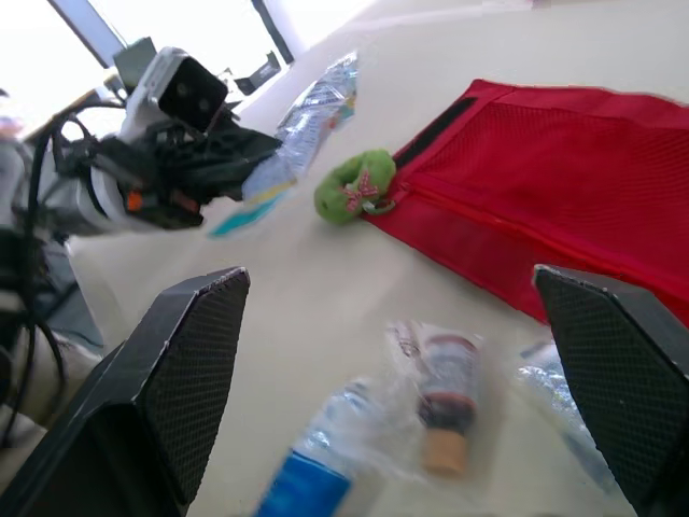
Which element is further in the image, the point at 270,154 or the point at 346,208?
the point at 346,208

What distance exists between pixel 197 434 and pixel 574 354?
7.4cm

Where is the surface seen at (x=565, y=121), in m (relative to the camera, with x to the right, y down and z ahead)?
(0.162, -0.098, 0.298)

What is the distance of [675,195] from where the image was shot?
0.218 meters

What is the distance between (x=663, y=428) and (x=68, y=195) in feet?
1.030

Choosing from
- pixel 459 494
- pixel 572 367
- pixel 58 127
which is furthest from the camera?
pixel 58 127

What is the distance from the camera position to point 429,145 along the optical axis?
366 millimetres

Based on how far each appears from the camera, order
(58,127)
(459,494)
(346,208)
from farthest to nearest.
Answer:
(346,208) > (58,127) > (459,494)

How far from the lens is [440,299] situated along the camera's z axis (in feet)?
0.870

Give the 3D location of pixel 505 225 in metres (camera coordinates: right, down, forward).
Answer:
(0.101, -0.020, 0.257)

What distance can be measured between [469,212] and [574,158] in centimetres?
7.5

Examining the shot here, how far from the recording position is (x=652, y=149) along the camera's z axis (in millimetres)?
243

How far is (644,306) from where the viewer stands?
7.1 cm

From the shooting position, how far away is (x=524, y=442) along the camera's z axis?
0.621 ft

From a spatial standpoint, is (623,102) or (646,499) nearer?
(646,499)

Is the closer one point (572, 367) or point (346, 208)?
point (572, 367)

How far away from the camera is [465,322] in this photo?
24.5 centimetres

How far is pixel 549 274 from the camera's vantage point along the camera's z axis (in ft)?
0.312

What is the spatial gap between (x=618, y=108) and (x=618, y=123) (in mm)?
21

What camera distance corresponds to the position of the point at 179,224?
0.273 m

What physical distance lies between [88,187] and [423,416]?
24.2 cm

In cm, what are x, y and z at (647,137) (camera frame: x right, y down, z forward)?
(18.7, -7.3, 25.0)
